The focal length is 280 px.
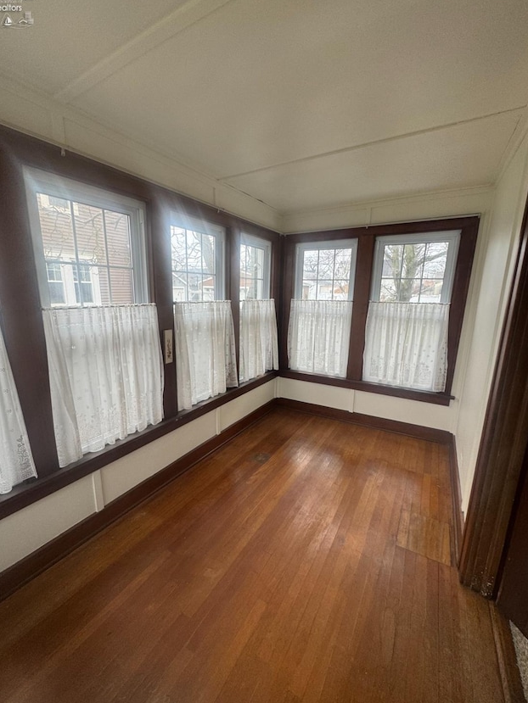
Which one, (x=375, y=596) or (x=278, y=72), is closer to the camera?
(x=278, y=72)

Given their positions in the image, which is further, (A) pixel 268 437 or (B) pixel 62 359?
(A) pixel 268 437

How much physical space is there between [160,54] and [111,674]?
254cm

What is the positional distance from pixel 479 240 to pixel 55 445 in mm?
3683

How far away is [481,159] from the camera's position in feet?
6.41

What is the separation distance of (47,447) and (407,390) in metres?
3.17

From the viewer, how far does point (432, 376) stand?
292 centimetres

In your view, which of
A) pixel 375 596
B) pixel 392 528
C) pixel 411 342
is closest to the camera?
pixel 375 596

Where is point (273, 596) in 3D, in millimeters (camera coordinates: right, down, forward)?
(51, 1271, 1430)

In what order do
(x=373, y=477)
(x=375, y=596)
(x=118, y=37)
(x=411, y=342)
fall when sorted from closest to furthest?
(x=118, y=37), (x=375, y=596), (x=373, y=477), (x=411, y=342)

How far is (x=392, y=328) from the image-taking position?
3031 millimetres

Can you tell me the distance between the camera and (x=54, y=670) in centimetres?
113

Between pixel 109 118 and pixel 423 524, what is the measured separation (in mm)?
3247

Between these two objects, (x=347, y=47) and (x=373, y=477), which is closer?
(x=347, y=47)

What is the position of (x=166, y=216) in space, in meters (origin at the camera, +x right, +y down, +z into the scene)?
(-0.72, -1.00, 2.02)

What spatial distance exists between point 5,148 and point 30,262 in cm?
51

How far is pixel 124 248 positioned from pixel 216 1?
130 cm

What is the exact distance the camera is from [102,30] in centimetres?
103

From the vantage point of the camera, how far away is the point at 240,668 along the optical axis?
1147 mm

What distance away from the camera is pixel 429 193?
8.74ft

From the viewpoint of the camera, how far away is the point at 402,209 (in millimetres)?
2831

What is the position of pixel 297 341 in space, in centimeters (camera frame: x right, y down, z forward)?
(44, -14, 364)

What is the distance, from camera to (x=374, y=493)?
2.20 metres
